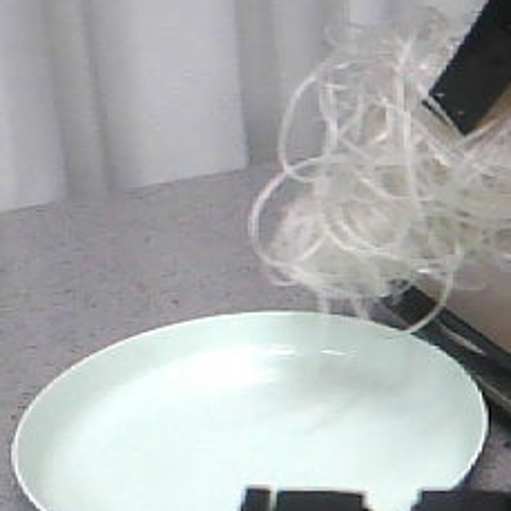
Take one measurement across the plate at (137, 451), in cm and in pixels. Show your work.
Real size ≈ 17.7 cm
Edges: (21, 484), (479, 400)
Size in the image = √((479 - 21)² + (484 - 400)²) = 466 px
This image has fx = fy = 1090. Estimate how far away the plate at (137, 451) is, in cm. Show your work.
Depth = focal length × real size / size in the image = 1090 × 17.7 / 466 = 41.4 cm
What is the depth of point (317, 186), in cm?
42.5
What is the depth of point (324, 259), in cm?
42.3
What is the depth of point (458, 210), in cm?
40.8
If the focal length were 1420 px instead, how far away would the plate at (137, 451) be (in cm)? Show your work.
Depth = focal length × real size / size in the image = 1420 × 17.7 / 466 = 53.9 cm
